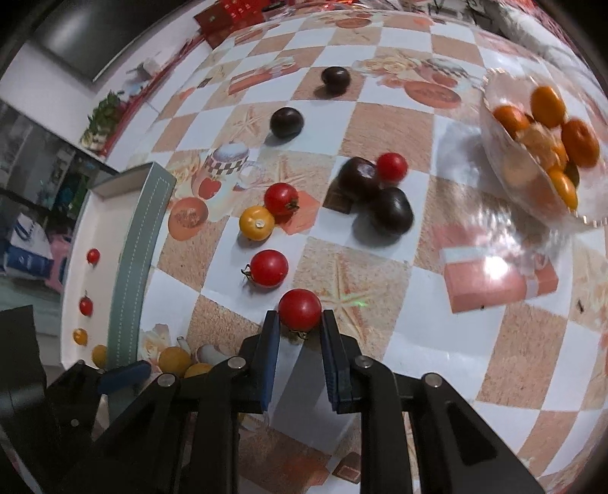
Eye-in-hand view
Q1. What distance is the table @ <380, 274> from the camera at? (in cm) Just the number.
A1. 12.5

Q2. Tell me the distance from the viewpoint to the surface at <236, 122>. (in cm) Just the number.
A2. 19.9

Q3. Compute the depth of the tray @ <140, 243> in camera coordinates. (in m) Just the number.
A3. 0.174

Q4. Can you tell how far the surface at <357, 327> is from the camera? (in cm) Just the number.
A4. 12.1

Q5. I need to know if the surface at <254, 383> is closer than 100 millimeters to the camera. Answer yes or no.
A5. Yes

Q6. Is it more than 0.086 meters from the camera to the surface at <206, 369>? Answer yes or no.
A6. Yes

